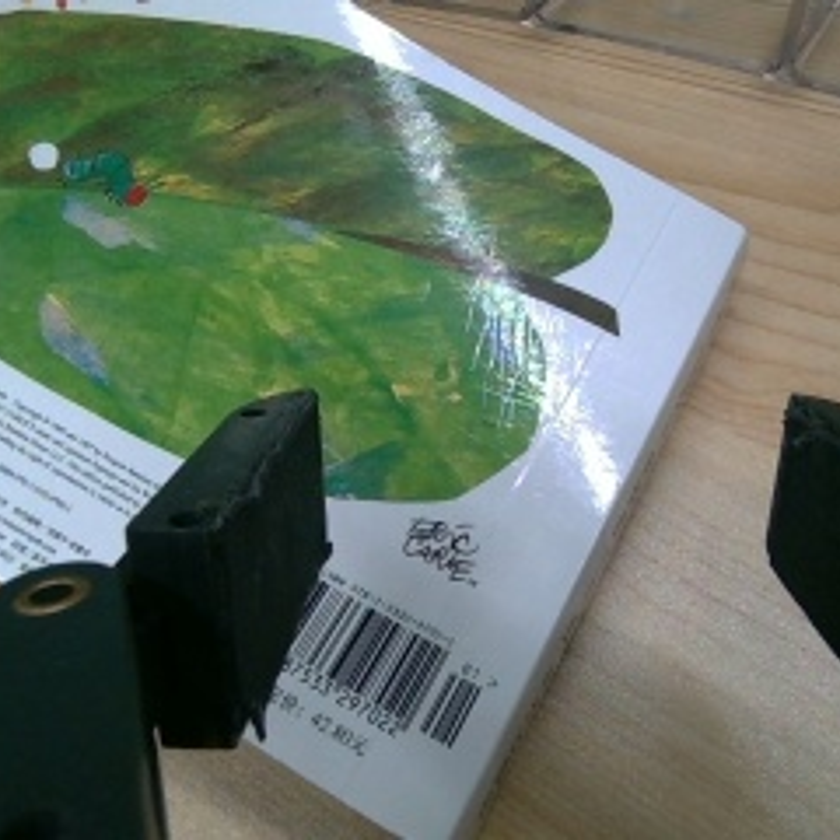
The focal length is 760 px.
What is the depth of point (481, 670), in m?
0.114
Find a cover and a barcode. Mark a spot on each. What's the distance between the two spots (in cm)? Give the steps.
Cover: at (211, 208), depth ≈ 14.9 cm
Barcode: at (358, 649), depth ≈ 10.1 cm
Gap in the image plane ≈ 8.1 cm
Depth gap = 14.9 − 10.1 = 4.8 cm
Total distance = √(gap in the image plane² + depth gap²) = √(8.1² + 4.8²) = 9.4 cm
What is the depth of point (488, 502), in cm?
13.0
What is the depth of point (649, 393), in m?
0.142
